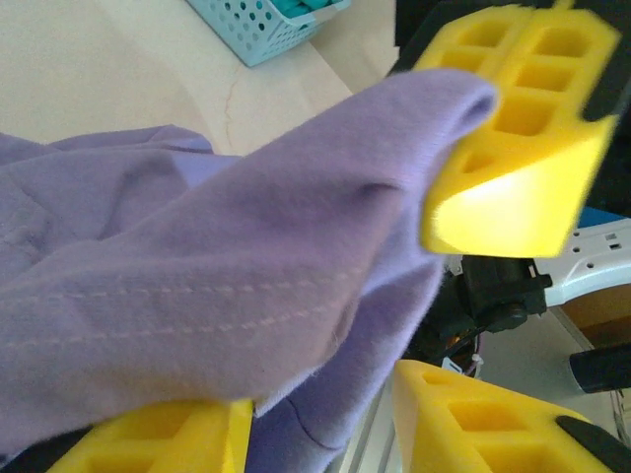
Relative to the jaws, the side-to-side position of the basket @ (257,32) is 2.8 in left.
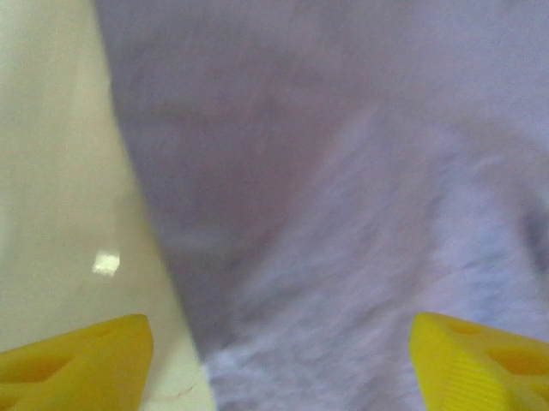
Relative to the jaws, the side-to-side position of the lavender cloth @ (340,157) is 0.9 in right.
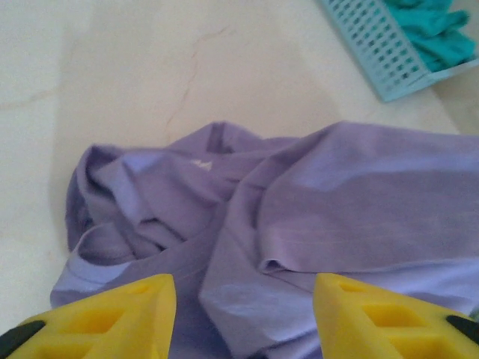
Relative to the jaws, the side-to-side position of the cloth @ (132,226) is 3.0 in left.
